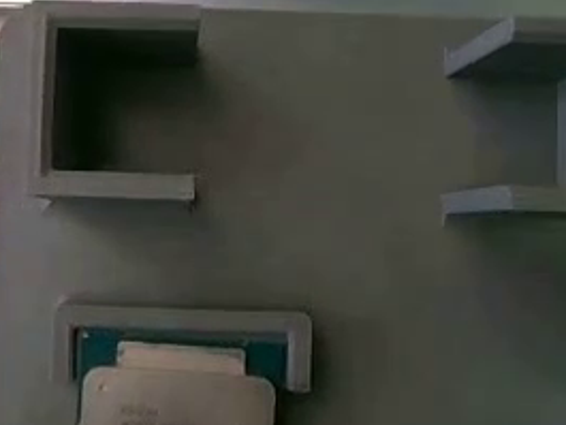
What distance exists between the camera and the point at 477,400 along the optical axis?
211 mm

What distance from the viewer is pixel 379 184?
0.208 metres

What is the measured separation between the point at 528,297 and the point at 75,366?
0.355 feet

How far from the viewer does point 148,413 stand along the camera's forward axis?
7.26 inches

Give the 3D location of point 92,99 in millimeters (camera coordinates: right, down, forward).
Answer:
(-45, -27, 197)

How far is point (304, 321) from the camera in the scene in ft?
0.637

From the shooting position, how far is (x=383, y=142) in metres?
0.208

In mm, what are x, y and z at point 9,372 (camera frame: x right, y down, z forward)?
(-64, 38, 194)

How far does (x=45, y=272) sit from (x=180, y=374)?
1.61 inches

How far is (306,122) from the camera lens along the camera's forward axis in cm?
20.5

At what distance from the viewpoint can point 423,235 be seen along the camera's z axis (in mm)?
209

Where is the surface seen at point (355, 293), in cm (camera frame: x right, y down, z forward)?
(1.7, 1.9, 20.6)

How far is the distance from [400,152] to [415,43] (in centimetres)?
2.7

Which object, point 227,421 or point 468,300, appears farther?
point 468,300

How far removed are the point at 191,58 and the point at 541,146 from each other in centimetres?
8.7

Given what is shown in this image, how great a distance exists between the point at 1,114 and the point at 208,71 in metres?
0.051

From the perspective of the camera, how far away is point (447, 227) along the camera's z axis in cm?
21.0

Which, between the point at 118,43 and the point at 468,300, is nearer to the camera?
the point at 118,43

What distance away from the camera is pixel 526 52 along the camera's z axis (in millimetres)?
184

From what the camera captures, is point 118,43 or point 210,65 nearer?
point 118,43

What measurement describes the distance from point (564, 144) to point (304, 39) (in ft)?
0.216
